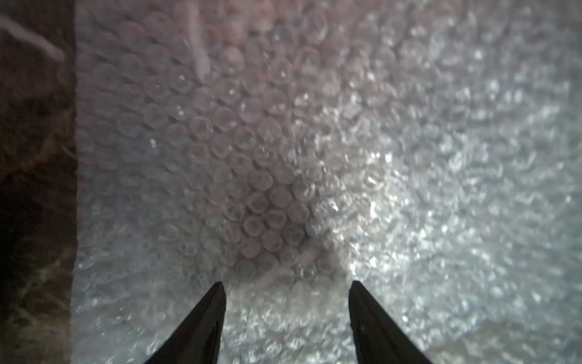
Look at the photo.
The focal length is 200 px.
Ranking the surface at (157,130) and the surface at (503,281) by depth, the farther comes out as the surface at (503,281).
The depth offset of the surface at (428,299) relative to the bubble wrap at pixel (283,142) is 2.2 cm.
The estimated depth of the surface at (443,182) from the camera is 9.6 cm.
From where the picture was taken, the surface at (434,133) is about 9.1 cm away.
Along the camera's viewing axis, the surface at (513,276) is 11.0 cm out.
